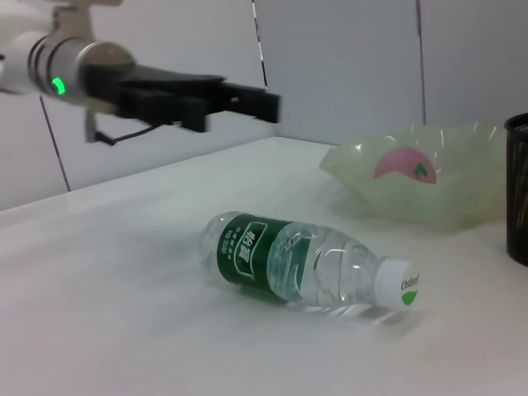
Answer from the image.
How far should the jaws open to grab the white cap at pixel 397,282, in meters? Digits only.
0.030
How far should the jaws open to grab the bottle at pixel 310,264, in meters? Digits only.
0.056
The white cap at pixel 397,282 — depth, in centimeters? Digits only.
31.2
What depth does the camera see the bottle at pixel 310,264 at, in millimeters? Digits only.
342
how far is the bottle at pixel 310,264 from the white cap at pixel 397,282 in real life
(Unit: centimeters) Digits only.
6.0
